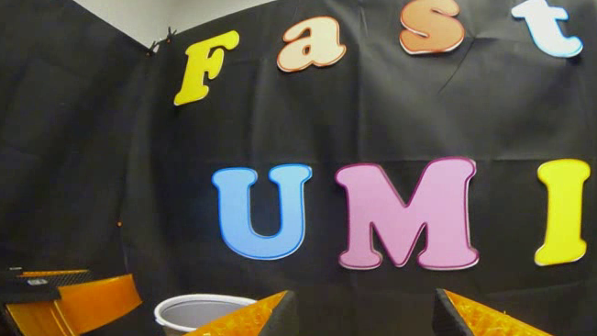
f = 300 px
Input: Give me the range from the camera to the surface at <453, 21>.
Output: 24.1 inches
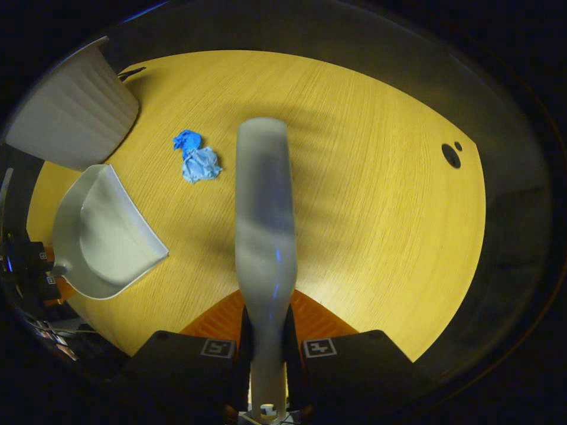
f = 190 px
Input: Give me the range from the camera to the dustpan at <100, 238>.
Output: 7.0 inches
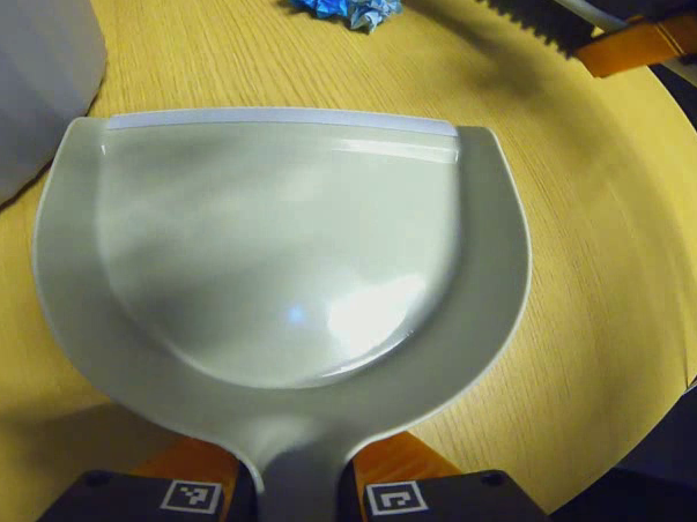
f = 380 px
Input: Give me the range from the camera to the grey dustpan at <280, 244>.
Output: 6.2 inches
